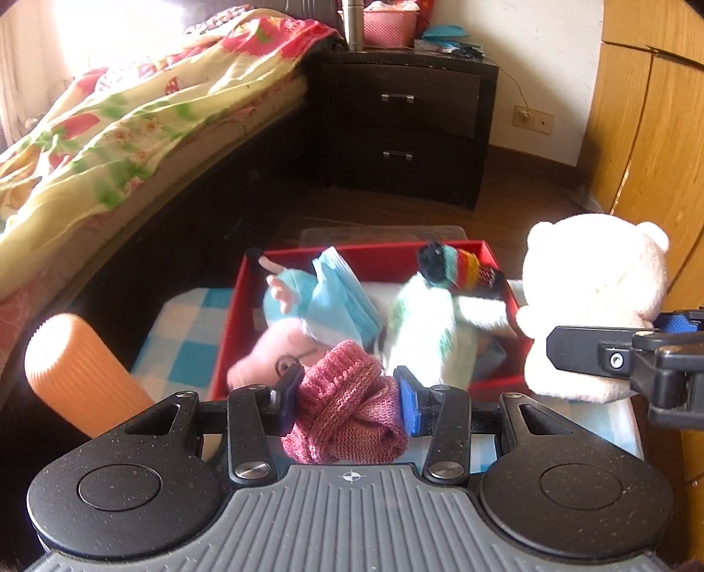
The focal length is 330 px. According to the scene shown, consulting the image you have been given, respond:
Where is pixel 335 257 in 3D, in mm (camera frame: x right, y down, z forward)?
(-14, -38, 308)

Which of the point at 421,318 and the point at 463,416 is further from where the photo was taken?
the point at 421,318

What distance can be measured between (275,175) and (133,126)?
445 millimetres

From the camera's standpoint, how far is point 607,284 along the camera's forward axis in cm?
10.7

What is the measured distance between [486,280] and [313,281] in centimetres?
16.9

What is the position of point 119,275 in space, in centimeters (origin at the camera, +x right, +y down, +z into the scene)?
(-35.4, -3.4, 41.2)

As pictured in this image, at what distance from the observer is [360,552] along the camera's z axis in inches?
1.62

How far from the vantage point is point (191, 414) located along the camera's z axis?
8.2cm

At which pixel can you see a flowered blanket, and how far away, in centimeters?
[132, 128], 40.6 centimeters

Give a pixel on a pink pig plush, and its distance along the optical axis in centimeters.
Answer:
(273,348), 26.5 centimeters

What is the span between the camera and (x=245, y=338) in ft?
1.035

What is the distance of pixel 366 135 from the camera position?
36.51 inches

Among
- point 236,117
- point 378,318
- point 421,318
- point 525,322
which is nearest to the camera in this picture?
point 525,322

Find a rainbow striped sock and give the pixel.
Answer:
(467, 269)

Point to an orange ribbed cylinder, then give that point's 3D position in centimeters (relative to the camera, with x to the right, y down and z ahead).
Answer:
[75, 365], at (-15.1, 3.7, 13.0)

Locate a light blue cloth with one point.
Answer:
(339, 295)

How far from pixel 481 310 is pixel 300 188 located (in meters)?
0.907

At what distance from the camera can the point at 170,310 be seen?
1.282ft

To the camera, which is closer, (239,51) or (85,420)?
(85,420)

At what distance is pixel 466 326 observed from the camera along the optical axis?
26.5 cm

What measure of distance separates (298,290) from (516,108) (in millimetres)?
1229

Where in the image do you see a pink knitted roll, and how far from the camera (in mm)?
(348, 405), 120 mm

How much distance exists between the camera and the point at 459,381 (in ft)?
0.766
